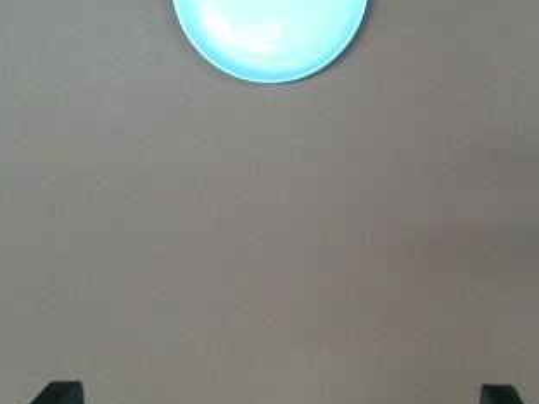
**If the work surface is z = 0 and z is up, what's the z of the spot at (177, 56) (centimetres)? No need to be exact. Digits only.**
0

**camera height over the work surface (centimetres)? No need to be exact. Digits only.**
66

